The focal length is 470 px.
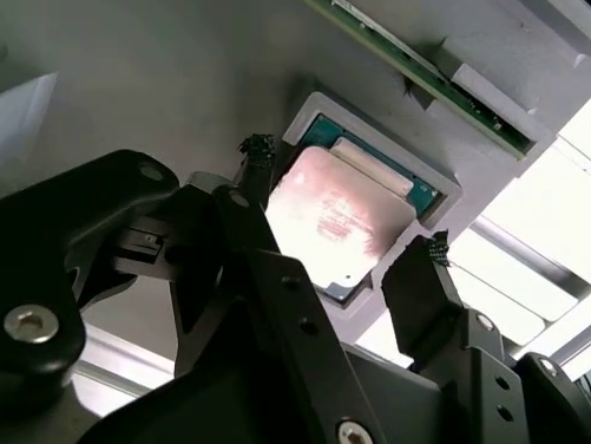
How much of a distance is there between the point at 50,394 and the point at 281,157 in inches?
4.04

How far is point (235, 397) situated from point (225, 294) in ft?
0.10

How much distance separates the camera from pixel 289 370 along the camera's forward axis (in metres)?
0.07

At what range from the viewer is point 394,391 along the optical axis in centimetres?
8.2

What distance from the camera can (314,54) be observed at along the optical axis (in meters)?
0.14

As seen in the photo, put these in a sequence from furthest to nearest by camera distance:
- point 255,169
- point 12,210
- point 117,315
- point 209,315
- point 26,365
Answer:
point 117,315 → point 255,169 → point 209,315 → point 12,210 → point 26,365

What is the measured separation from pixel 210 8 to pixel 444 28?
6.7 cm

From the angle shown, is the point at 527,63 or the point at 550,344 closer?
the point at 527,63

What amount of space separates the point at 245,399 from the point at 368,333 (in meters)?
0.14

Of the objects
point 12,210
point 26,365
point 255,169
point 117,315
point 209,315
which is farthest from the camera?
point 117,315

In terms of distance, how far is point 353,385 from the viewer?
71mm

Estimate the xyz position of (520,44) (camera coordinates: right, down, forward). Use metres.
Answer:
(0.065, -0.051, 0.136)

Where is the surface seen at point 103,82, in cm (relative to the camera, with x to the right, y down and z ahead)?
(-5.9, -4.3, 14.6)

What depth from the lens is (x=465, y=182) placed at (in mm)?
157

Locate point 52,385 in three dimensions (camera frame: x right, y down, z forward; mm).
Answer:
(-32, 21, 60)

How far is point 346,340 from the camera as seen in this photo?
195mm

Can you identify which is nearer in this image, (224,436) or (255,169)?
(224,436)

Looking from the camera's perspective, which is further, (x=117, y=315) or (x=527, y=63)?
(x=117, y=315)

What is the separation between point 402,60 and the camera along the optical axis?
11.7 cm

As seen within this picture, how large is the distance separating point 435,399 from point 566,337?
150 millimetres

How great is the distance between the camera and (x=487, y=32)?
0.442 feet

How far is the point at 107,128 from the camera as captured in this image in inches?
6.04

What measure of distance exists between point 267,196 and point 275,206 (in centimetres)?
2.3
